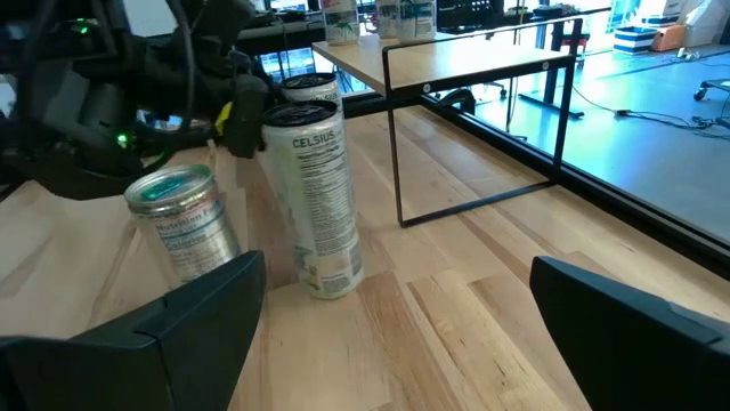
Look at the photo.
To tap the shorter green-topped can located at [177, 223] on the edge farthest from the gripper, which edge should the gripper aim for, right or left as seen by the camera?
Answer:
Left
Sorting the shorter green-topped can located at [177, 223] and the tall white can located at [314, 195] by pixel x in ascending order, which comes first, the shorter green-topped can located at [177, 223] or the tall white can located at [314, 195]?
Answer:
The shorter green-topped can
